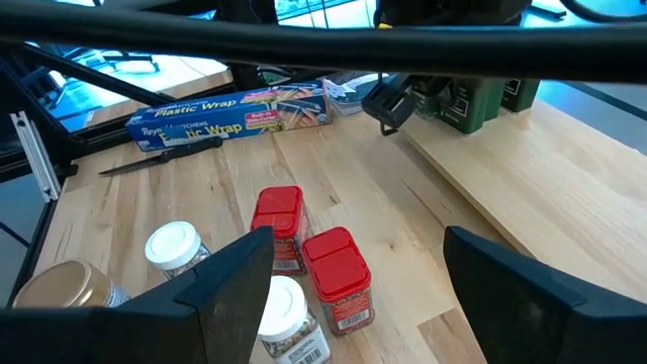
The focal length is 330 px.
A bar sliding in from the left side of the image would reach which one last, the white-lidded jar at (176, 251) or the tan lid?
[a] the tan lid [b] the white-lidded jar
[b]
Splitting the picture with one vertical line so the white-lidded jar and the tan lid land on different sides, which side gets the tan lid: right or left?
[a] left [b] right
[a]
